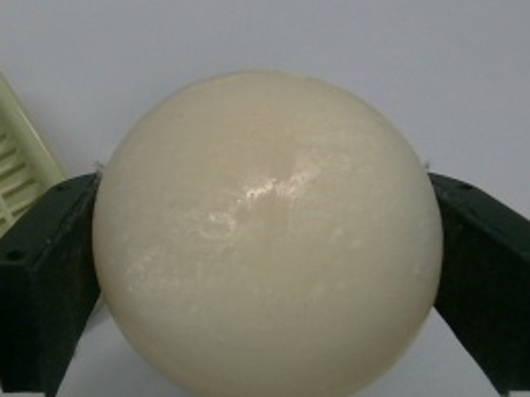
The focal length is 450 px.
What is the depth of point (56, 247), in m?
0.071
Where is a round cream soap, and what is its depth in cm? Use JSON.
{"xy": [268, 223], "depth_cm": 7.0}
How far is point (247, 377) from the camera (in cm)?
6.7
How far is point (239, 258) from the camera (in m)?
0.069
